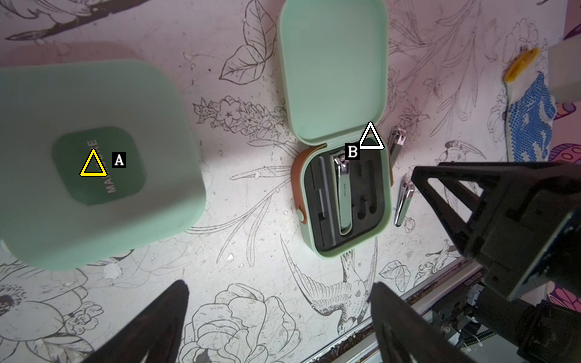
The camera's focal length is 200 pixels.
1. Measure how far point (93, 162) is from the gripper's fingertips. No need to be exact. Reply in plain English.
I'd put it at 13 centimetres.
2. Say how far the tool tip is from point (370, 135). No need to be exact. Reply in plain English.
Approximately 17 centimetres.
